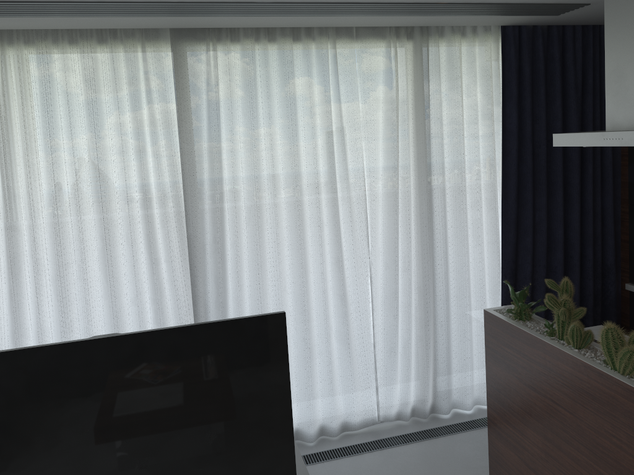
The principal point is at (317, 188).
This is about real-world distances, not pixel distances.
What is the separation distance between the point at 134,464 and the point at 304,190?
184cm

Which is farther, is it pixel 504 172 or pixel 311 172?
pixel 504 172

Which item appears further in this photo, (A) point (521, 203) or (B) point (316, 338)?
(A) point (521, 203)

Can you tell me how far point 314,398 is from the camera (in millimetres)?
3413

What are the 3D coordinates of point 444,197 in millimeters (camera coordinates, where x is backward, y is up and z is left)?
(-3551, -58, -826)

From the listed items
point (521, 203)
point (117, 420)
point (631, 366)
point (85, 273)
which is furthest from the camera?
point (521, 203)

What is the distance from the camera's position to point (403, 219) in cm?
352

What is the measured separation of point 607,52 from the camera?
7.69ft

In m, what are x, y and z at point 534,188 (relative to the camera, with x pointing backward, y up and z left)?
(-3.68, 0.00, -1.46)

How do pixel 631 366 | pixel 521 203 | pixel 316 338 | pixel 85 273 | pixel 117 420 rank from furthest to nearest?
1. pixel 521 203
2. pixel 316 338
3. pixel 85 273
4. pixel 631 366
5. pixel 117 420

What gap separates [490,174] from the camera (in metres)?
3.61

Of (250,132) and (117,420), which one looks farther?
(250,132)

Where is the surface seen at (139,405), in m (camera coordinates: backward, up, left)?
(-1.86, -0.74, 0.60)

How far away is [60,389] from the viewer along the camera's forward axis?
1.79 m

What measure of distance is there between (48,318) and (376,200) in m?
2.03

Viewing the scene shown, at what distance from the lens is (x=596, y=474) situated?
2.15 meters

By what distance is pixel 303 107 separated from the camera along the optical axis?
332cm

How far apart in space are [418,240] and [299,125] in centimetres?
108

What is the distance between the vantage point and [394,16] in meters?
3.02

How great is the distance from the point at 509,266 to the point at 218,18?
242 centimetres

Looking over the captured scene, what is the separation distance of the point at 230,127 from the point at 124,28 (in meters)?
0.77

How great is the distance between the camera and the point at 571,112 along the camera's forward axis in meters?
3.68

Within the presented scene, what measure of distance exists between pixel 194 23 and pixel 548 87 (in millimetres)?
2349
